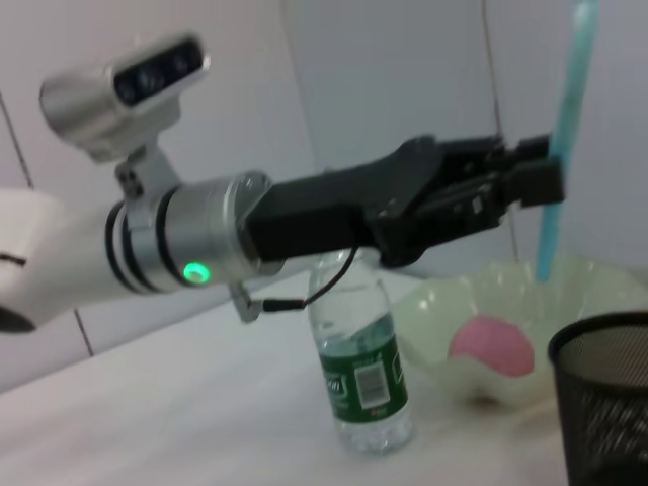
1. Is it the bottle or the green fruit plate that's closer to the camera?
the bottle
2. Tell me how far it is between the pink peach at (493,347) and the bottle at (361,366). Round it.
~10 cm
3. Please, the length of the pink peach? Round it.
~6 cm
